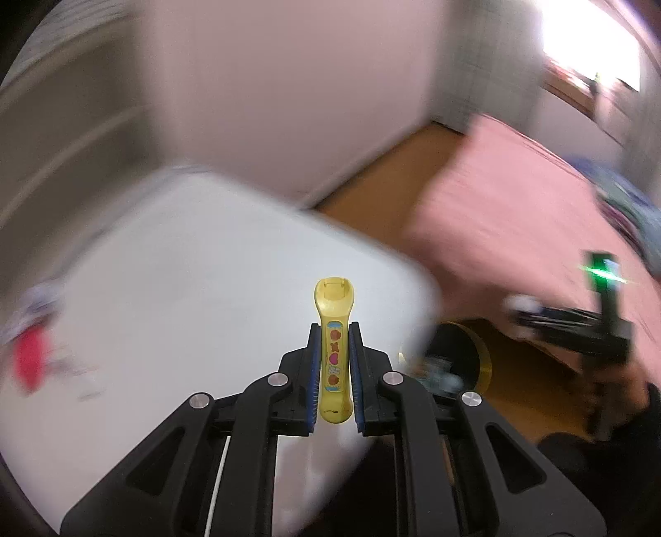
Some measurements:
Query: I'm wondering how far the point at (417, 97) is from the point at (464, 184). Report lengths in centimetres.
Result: Approximately 143.8 centimeters.
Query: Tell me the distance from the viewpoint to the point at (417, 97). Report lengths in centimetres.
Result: Approximately 162.5 centimeters.
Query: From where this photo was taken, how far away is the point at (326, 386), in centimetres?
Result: Approximately 10.1 centimeters.
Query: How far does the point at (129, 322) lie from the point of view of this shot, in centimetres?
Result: Approximately 18.1 centimeters.
